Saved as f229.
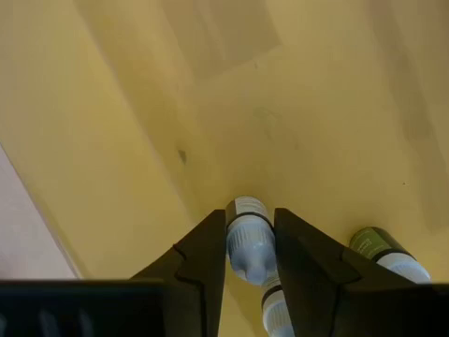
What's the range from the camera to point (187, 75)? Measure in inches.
5.0 in
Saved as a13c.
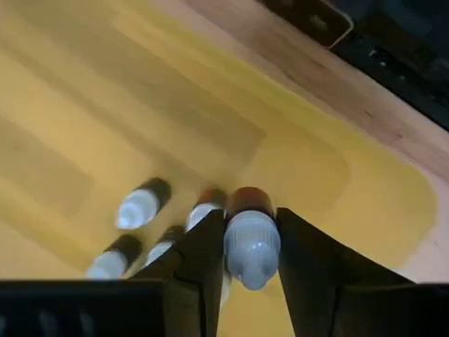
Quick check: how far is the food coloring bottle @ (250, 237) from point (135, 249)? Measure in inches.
5.4 in
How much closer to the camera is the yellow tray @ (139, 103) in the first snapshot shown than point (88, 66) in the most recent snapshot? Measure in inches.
1.9 in
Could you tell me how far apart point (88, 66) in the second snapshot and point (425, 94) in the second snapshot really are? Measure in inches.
7.4 in
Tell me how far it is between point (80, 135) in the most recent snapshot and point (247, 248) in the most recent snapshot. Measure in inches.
6.0 in
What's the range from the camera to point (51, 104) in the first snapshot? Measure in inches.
5.3 in
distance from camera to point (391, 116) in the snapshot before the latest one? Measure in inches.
4.9 in
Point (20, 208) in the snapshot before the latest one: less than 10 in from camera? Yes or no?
yes
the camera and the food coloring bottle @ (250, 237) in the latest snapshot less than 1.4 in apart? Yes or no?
no
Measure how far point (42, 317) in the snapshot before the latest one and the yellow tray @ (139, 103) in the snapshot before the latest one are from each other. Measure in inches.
4.2 in
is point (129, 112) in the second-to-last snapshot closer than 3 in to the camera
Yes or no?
no
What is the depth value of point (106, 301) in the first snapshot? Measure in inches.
1.4 in
